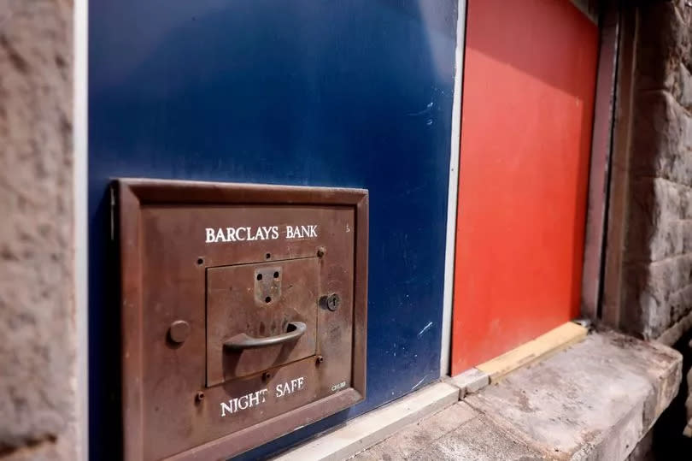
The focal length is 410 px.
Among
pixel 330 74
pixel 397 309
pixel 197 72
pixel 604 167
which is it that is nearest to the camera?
pixel 197 72

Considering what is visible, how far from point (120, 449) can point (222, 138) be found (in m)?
0.54

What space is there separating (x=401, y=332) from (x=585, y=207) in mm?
1405

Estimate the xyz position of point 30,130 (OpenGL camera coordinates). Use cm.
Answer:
(-34, 11, -45)

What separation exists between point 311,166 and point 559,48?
4.59 feet

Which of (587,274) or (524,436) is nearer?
(524,436)

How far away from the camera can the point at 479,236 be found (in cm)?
136

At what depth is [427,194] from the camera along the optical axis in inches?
45.6

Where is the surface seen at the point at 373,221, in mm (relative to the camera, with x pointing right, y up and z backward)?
(70, 22, -1038)

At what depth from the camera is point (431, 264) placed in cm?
119

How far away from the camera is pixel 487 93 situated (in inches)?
52.4

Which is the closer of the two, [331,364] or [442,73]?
[331,364]

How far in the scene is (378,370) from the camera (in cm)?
109

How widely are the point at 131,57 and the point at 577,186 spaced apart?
6.30 ft

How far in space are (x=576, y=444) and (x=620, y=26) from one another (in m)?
1.94

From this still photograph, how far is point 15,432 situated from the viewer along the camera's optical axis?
1.45 feet

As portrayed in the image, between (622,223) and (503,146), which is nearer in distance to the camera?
(503,146)

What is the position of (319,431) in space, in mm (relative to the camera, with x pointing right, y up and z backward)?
(-62, -477, -971)

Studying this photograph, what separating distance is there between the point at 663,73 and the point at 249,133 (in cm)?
211

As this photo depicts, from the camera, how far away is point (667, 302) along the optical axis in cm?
215

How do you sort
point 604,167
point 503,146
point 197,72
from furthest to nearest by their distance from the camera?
point 604,167 > point 503,146 > point 197,72

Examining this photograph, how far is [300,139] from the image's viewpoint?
875 millimetres

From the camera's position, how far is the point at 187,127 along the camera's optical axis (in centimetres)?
71
